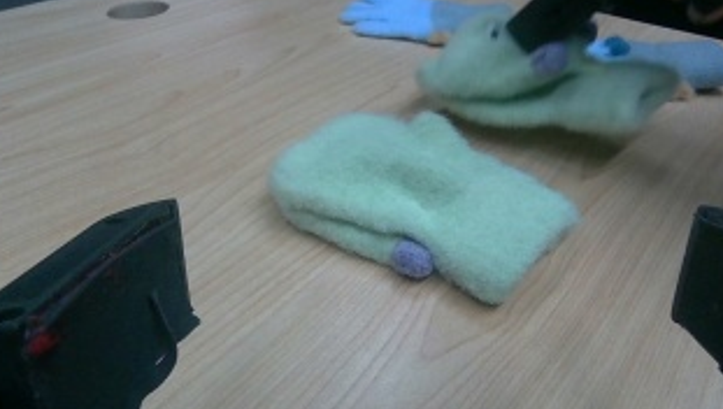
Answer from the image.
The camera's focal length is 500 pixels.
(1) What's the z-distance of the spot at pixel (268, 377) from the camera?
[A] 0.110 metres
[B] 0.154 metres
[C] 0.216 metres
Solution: B
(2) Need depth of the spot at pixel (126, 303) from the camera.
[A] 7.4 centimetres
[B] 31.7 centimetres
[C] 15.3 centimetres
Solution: A
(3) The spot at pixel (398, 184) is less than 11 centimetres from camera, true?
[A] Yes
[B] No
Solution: B
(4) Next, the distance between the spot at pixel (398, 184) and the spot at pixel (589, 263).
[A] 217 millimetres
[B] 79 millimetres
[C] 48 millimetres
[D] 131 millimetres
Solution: B
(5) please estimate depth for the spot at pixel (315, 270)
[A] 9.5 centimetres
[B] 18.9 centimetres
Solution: B
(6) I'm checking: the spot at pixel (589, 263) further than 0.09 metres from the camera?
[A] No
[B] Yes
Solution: B
